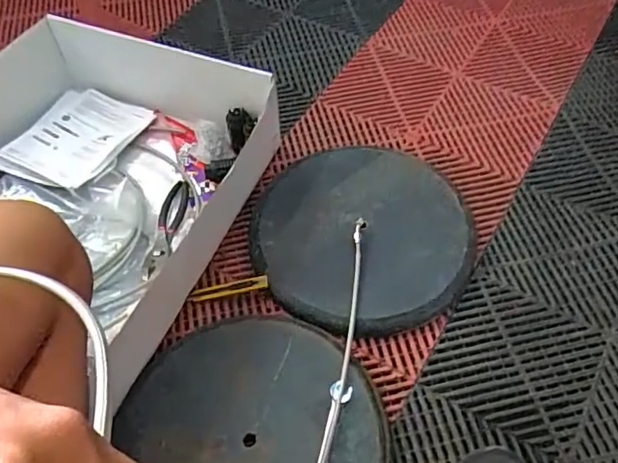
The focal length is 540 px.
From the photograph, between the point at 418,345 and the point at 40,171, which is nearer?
the point at 418,345

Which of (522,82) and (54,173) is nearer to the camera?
(54,173)

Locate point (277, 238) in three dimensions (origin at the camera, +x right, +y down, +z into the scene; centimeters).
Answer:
(-4.6, 1.0, 81.5)

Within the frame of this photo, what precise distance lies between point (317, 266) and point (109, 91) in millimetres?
532

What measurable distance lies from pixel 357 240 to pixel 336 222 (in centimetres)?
5.3

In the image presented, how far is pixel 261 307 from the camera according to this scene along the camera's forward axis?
764 mm

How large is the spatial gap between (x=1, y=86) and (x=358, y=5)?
776 millimetres

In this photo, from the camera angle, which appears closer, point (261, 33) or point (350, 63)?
point (350, 63)

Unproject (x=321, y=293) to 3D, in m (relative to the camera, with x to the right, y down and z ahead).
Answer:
(0.017, 0.086, 0.758)

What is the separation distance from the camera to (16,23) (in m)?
1.248

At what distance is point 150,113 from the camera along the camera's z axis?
0.985 meters

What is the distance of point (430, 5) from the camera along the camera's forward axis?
117.1 cm

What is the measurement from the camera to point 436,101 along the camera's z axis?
1.009 metres

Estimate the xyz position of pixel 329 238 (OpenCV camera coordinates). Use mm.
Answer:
(31, 11, 810)

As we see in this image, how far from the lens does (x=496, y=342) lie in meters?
0.747

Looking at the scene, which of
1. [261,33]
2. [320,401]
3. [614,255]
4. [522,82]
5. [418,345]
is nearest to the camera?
[320,401]

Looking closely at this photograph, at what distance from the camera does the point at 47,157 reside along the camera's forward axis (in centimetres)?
91.0

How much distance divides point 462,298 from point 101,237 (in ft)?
1.767

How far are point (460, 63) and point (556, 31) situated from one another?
0.781 feet

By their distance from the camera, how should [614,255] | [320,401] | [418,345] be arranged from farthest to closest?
[614,255]
[418,345]
[320,401]

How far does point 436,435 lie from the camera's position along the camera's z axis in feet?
2.224

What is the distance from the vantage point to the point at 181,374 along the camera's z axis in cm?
70.7

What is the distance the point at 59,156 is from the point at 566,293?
0.830 m
